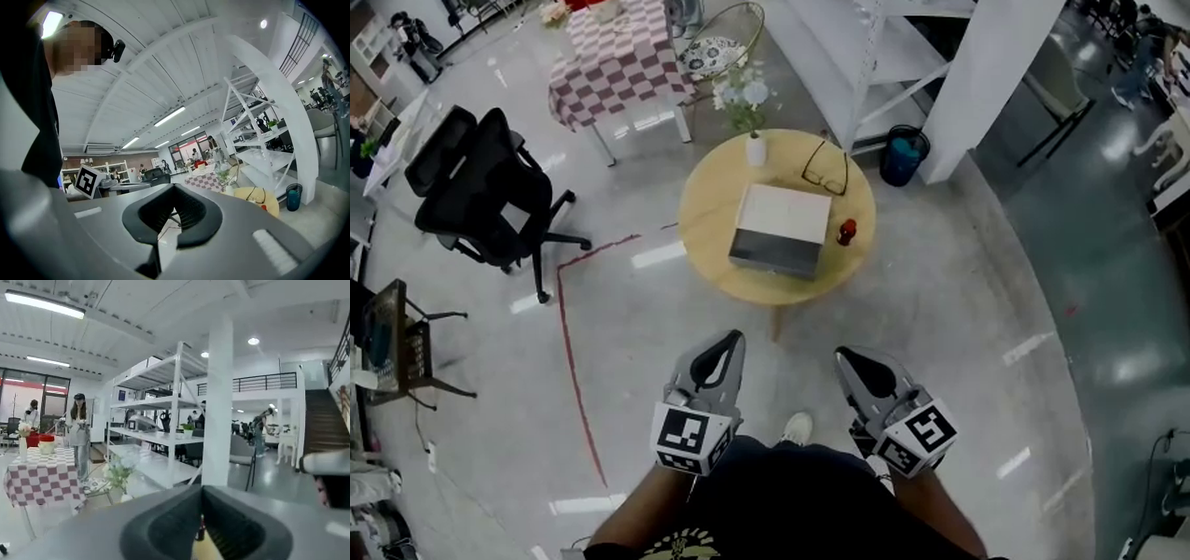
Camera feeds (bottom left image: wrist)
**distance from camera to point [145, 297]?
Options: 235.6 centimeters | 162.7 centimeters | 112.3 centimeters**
162.7 centimeters

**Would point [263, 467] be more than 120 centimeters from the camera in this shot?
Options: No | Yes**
Yes

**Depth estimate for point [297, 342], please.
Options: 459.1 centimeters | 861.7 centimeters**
459.1 centimeters

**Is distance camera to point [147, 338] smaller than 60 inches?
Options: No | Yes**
No

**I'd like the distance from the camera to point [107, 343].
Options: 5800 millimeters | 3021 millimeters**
3021 millimeters

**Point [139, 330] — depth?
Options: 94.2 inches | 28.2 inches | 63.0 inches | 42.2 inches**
94.2 inches

